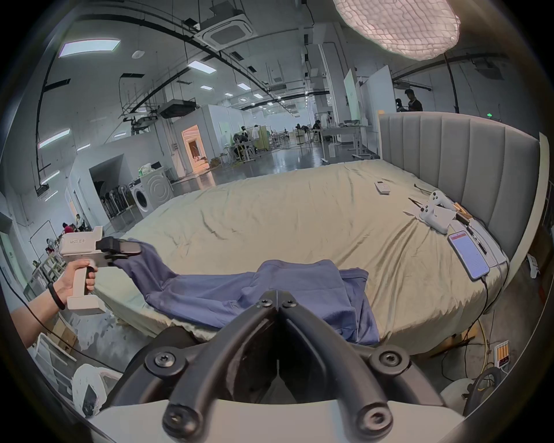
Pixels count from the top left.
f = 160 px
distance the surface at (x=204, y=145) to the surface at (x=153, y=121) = 3.05 metres
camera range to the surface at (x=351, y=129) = 2.77 metres
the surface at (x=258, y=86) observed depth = 5.85 metres
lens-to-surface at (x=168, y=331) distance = 0.25 metres
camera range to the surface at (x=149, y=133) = 5.56 metres
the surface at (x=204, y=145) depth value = 6.62 metres
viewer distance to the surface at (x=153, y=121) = 5.34 metres
